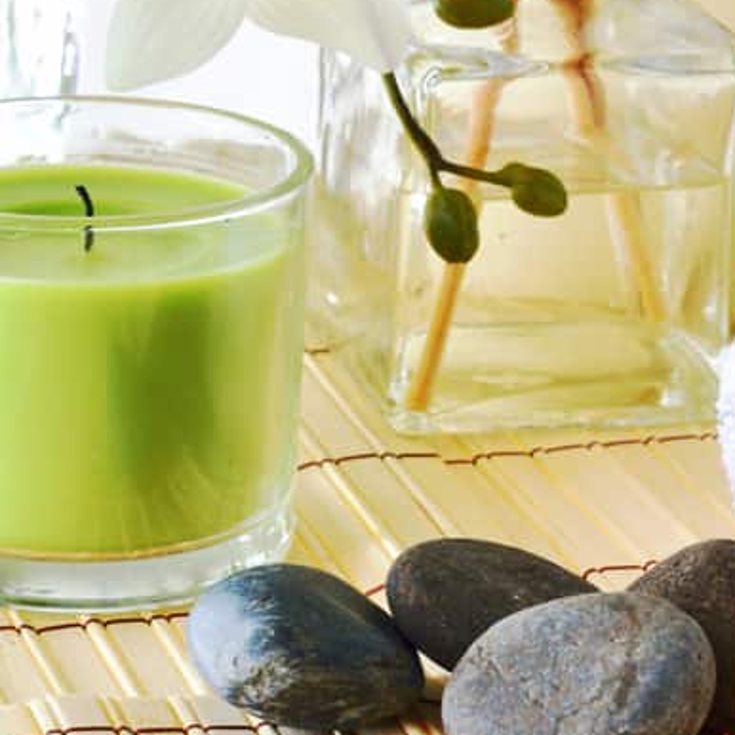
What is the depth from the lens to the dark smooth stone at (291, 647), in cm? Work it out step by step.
Opposite edges: (193, 603), (422, 701)
True span across the view ≈ 4.6 cm
Span in pixels = √((422 - 193)² + (701 - 603)²) = 249 px
Focal length ≈ 5720 px
Depth = focal length · true span / span in pixels = 5720 · 4.6 / 249 = 105.7 cm
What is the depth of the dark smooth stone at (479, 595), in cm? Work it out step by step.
Opposite edges: (414, 647), (561, 566)
True span across the view ≈ 3.2 cm
Span in pixels = √((561 - 414)² + (647 - 566)²) = 168 px
Depth = focal length · true span / span in pixels = 5720 · 3.2 / 168 = 109.0 cm
